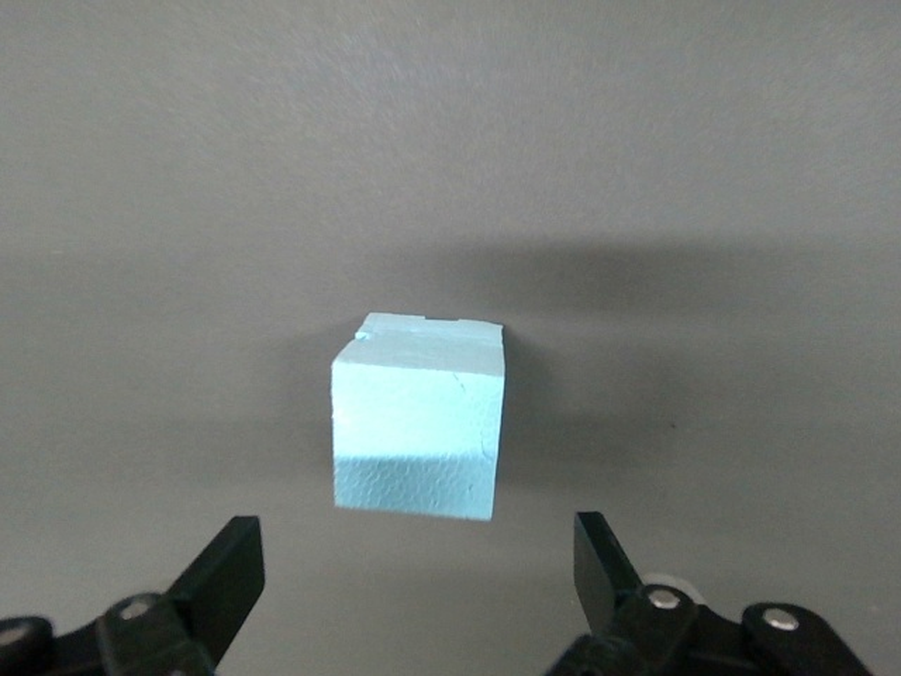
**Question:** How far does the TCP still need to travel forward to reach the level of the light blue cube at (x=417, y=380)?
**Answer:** Approx. 0.019 m

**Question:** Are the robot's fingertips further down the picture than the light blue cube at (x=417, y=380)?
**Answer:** Yes

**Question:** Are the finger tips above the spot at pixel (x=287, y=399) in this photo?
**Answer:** No

